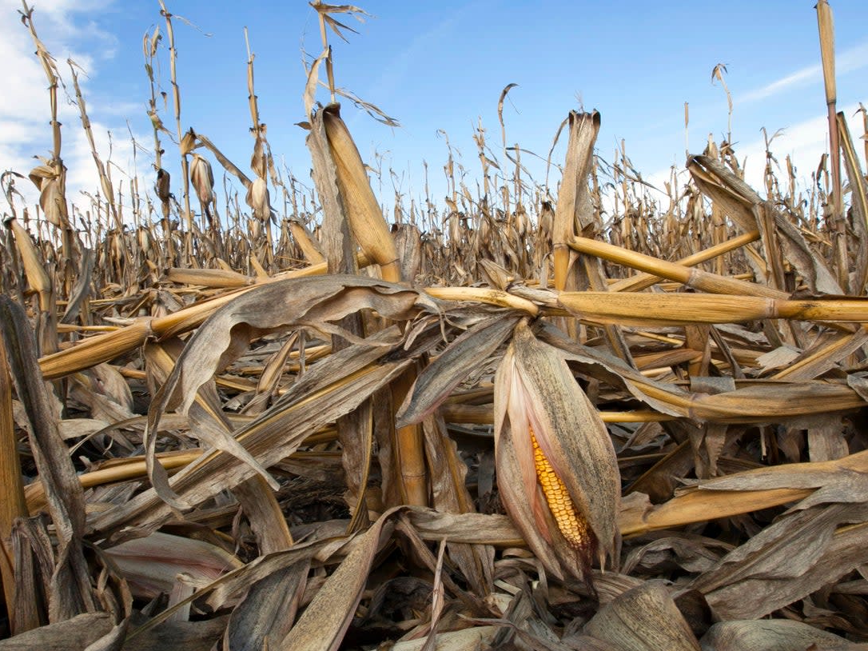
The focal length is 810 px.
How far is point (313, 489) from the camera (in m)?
0.893
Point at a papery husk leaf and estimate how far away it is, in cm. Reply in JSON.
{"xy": [267, 433], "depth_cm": 69.8}
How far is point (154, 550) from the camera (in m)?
0.741
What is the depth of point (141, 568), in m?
0.731
